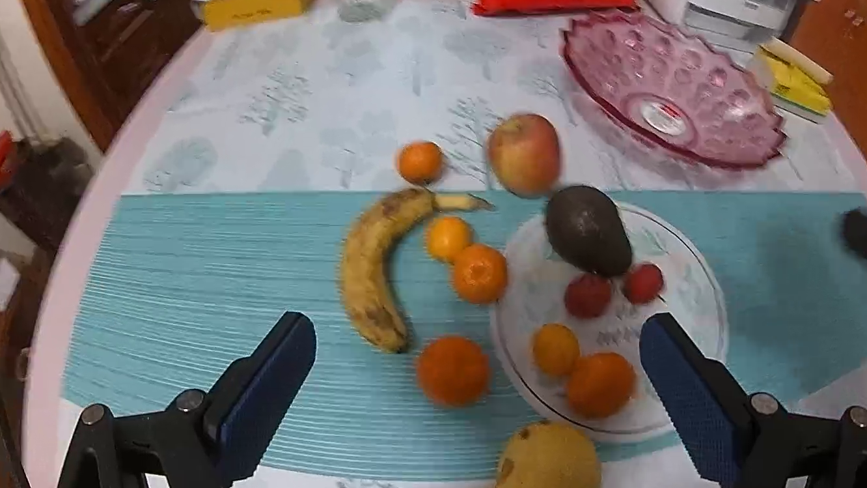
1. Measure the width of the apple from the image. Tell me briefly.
About 6.2 cm.
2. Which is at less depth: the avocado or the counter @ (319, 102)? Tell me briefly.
Going with the avocado.
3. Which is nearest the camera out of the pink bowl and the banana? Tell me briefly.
That's the banana.
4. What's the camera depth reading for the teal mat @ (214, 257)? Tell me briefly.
About 28.8 cm from the camera.
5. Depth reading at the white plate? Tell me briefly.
It's about 30.2 cm away.
